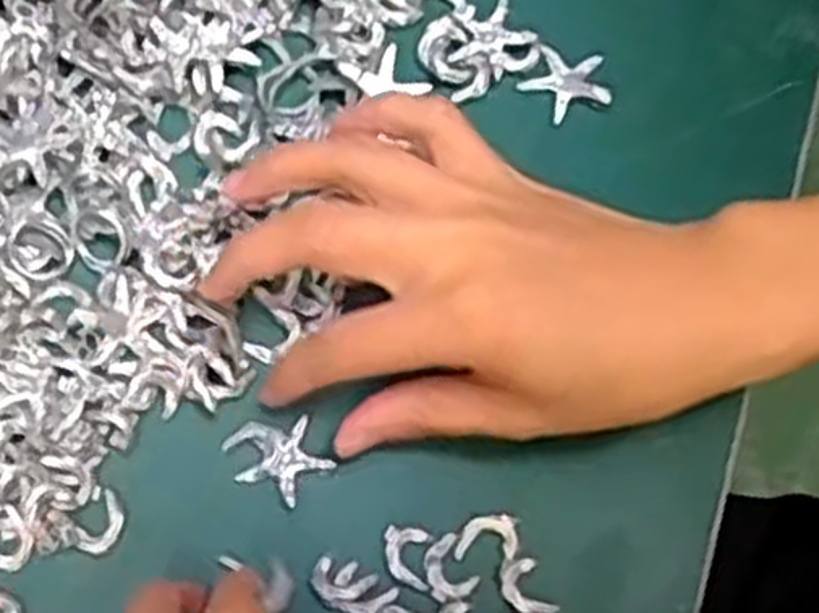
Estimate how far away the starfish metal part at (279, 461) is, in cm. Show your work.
Opposite edges: (245, 423), (296, 507)
Physical size ≈ 3.0 cm
Size in pixels = √((296 - 245)² + (507 - 423)²) = 98 px
Focal length ≈ 1150 px
Depth = focal length · physical size / size in pixels = 1150 · 3.0 / 98 = 35.2 cm
